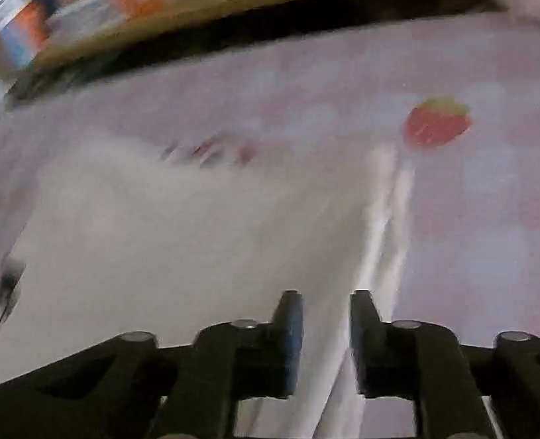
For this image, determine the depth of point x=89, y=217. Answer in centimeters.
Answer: Roughly 29.8 cm
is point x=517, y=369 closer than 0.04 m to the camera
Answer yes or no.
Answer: No
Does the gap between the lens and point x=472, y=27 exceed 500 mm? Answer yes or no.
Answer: No
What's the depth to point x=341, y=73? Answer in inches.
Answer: Roughly 12.7 in
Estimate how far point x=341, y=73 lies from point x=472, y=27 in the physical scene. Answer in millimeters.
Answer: Roughly 97 mm
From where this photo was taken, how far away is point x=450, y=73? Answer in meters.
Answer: Roughly 0.283 m
